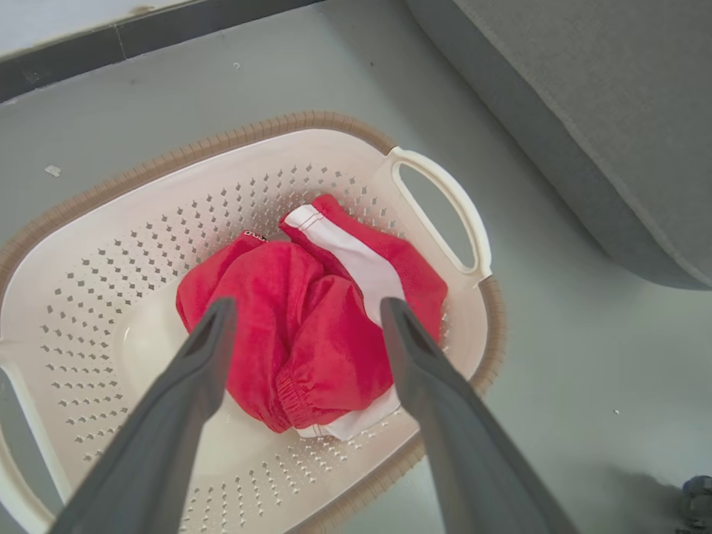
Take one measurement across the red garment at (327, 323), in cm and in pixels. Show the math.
Physical span: about 14.5 cm
Opposite edges: (271, 242), (378, 397)
Span in pixels = sqrt((378 - 271)^2 + (397 - 242)^2) = 188 px
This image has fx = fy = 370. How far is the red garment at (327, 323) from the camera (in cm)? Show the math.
Distance from the camera = focal length * physical span / span in pixels = 370 * 14.5 / 188 = 28.5 cm
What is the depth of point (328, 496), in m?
0.203
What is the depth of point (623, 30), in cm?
29.0
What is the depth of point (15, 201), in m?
0.362
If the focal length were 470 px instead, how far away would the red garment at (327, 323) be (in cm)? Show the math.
Distance from the camera = focal length * physical span / span in pixels = 470 * 14.5 / 188 = 36.2 cm
